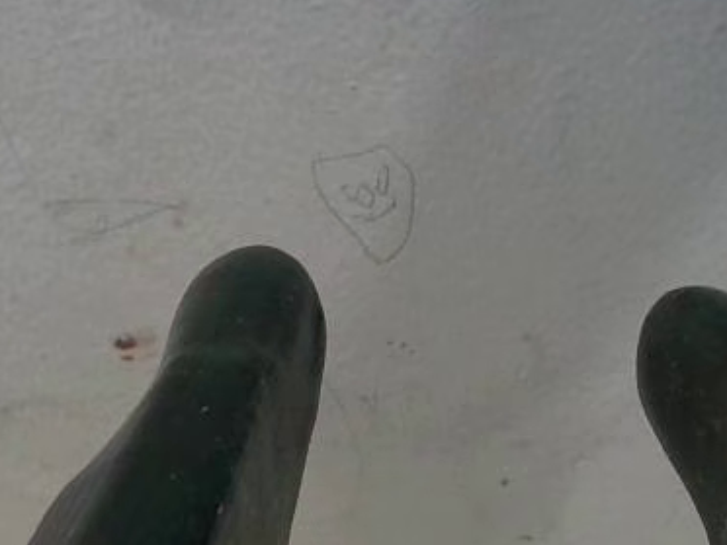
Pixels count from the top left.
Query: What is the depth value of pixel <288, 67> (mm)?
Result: 226
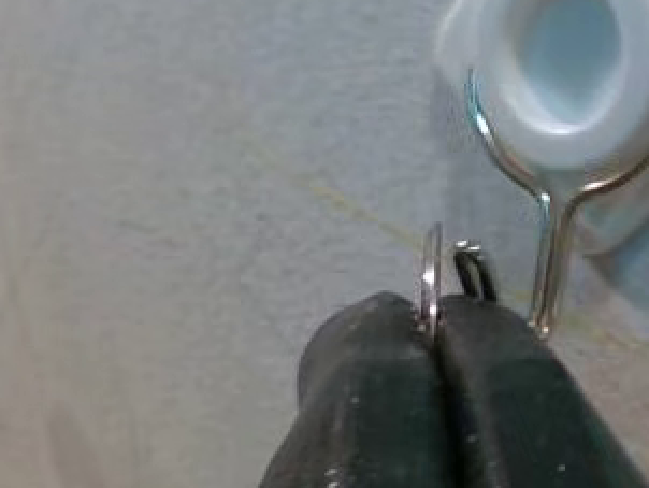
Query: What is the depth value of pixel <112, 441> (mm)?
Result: 288
